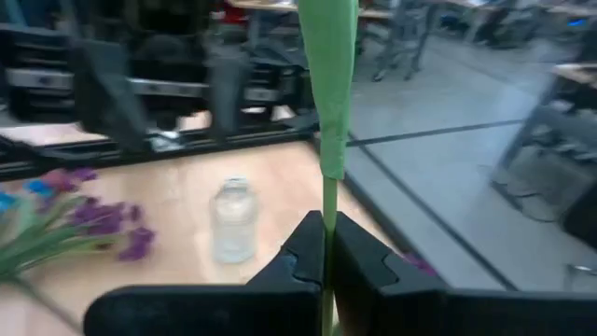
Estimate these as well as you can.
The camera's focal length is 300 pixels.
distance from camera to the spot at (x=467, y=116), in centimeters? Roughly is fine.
316 cm from the camera.
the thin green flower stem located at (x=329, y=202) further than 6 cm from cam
yes
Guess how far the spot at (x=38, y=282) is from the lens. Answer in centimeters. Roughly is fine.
37 cm, roughly.
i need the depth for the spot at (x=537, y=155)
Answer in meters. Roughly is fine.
The camera is 2.66 m from the spot at (x=537, y=155).
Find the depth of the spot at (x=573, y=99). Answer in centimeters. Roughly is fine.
Looks like 208 cm.
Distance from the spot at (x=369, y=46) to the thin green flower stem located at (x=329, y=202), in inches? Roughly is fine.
They're about 182 in apart.
